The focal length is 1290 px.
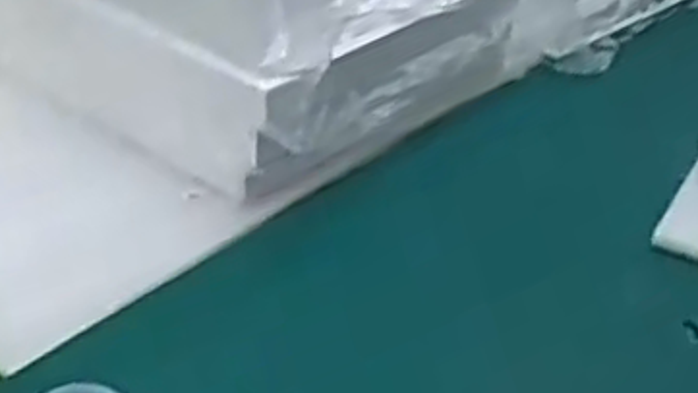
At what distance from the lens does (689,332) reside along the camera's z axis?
26.68 inches

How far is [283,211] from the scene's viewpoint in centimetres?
73.3

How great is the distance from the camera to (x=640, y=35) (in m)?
0.962

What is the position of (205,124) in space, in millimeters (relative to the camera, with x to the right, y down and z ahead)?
(-83, -42, 748)

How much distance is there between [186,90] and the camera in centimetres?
75.4

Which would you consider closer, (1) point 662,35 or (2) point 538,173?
(2) point 538,173

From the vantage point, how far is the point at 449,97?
2.724ft

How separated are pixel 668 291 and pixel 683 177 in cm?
12.3

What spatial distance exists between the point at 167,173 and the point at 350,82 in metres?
0.123

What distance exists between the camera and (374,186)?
75.6 cm

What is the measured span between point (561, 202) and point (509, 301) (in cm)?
9.9

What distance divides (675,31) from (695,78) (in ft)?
0.199

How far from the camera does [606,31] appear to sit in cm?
91.5

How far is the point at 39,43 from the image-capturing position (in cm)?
81.9

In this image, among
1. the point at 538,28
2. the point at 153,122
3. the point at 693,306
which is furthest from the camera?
the point at 538,28

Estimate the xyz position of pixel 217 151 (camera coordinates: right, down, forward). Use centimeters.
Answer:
(-7.6, -2.6, 74.5)

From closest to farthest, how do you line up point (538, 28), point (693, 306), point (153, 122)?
1. point (693, 306)
2. point (153, 122)
3. point (538, 28)

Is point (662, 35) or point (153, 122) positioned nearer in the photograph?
point (153, 122)

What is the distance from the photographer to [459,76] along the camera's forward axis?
2.715 ft

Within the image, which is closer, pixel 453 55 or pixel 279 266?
pixel 279 266

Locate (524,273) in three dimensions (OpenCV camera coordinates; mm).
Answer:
(94, 41, 692)

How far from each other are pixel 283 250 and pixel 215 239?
76 millimetres

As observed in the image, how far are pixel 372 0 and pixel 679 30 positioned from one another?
27.7cm
